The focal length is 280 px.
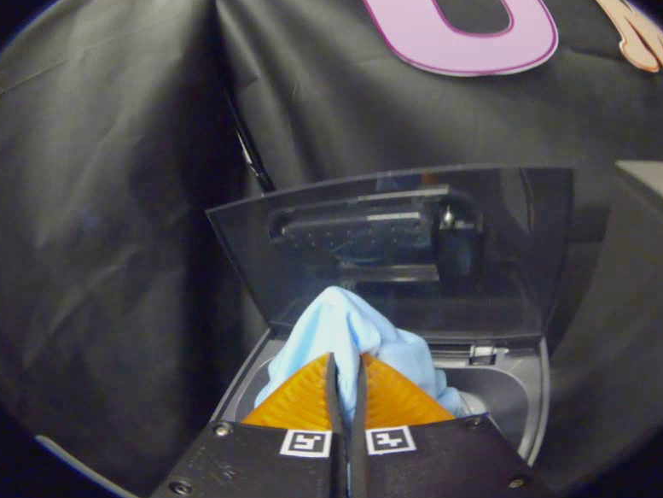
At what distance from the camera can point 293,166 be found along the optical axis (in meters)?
0.451

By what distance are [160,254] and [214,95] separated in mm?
294

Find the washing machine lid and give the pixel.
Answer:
(394, 252)

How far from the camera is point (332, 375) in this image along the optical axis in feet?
0.368

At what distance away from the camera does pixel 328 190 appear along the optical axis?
231 mm

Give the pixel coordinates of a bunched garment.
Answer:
(351, 333)

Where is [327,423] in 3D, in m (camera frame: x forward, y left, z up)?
(0.078, 0.003, -0.068)

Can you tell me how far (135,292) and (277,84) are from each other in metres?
0.410

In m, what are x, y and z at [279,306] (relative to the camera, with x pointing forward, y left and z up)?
(0.365, 0.071, -0.088)

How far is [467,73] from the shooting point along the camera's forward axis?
0.918 ft

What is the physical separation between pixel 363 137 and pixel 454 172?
27.3cm

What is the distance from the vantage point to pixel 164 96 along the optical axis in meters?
0.283

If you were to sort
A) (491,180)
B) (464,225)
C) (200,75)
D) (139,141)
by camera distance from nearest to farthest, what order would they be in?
(491,180)
(464,225)
(139,141)
(200,75)

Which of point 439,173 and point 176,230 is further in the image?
point 176,230

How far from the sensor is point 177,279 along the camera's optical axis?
35.5 centimetres

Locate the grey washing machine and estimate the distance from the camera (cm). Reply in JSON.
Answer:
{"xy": [537, 401], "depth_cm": 17.4}

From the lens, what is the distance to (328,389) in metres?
0.101

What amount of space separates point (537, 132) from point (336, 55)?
333mm

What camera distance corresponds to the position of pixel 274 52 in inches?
13.27
